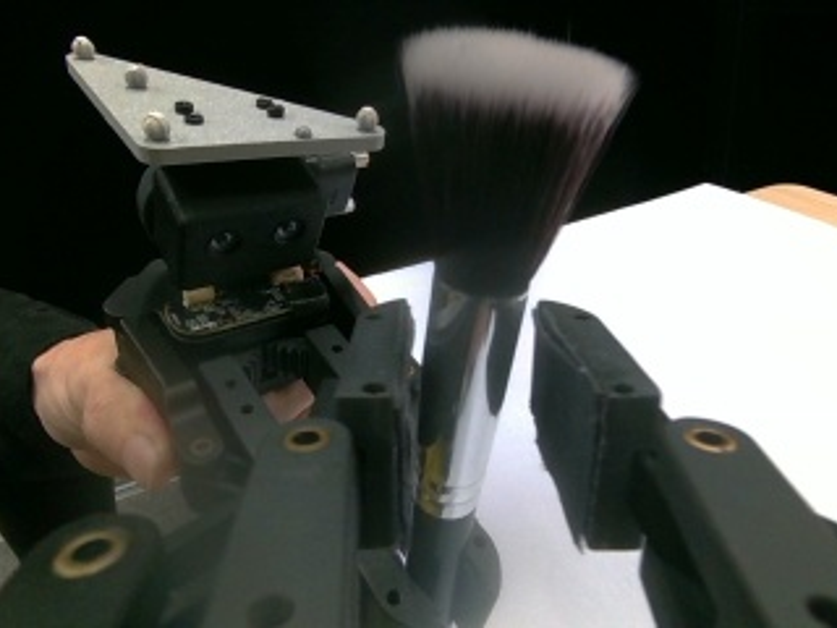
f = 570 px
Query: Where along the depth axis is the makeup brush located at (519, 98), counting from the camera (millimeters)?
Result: 74 mm
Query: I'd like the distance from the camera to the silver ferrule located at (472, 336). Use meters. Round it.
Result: 0.09 m
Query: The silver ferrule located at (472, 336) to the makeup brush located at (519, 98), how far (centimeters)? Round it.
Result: 4 cm
